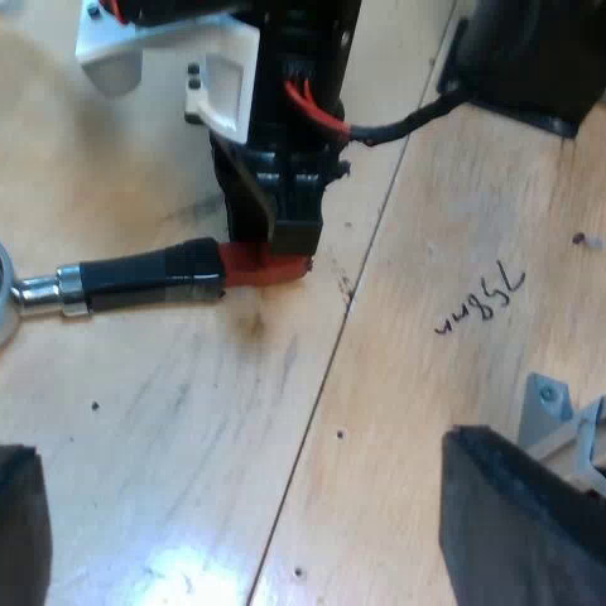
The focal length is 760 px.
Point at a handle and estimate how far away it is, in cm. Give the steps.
Location: (183, 272)
Edge pixels: (83, 287), (224, 267)
Apparent size = sqrt((224 - 83)^2 + (287 - 267)^2) = 142 px
Real size: about 7.1 cm
Depth = focal length * real size / apparent size = 760 * 7.1 / 142 = 38.0 cm
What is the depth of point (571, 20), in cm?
42.4
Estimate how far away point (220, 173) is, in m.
0.38
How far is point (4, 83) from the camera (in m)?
0.46
